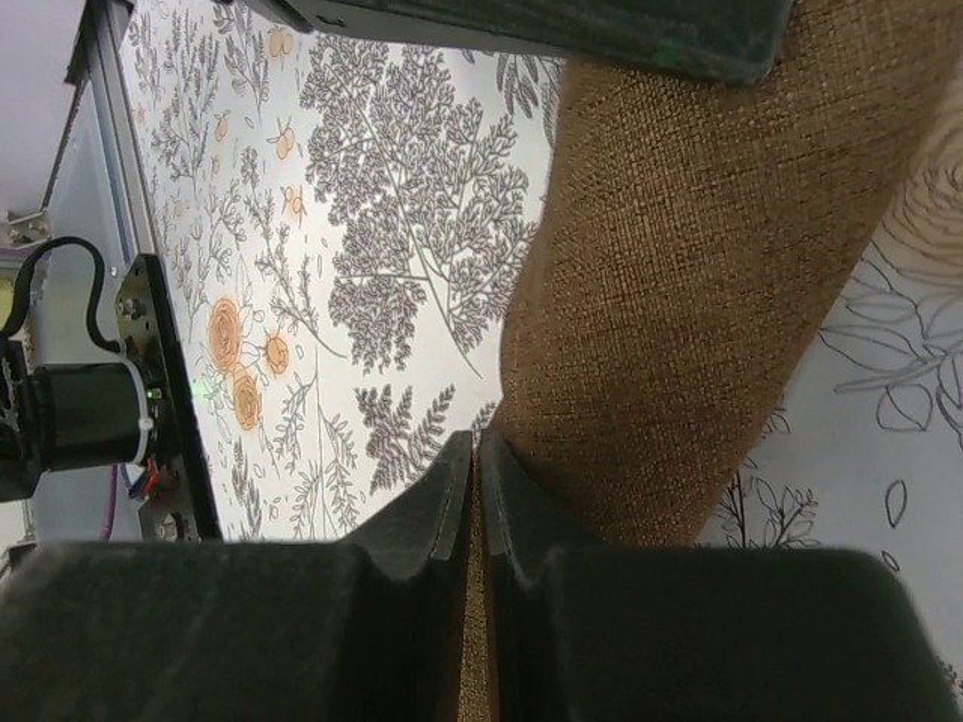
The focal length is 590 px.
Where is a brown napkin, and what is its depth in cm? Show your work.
Location: (713, 214)
Endpoints: (558, 146), (835, 298)
Span in the image = sqrt((835 - 558)^2 + (298 - 146)^2) = 316 px
Physical span ≈ 5.9 cm
Distance from the camera = focal length * physical span / span in the image = 590 * 5.9 / 316 = 11.0 cm
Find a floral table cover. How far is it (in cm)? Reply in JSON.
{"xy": [349, 187], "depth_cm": 22.7}
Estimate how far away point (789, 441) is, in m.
0.123
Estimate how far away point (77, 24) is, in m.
0.451
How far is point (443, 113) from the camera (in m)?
0.191
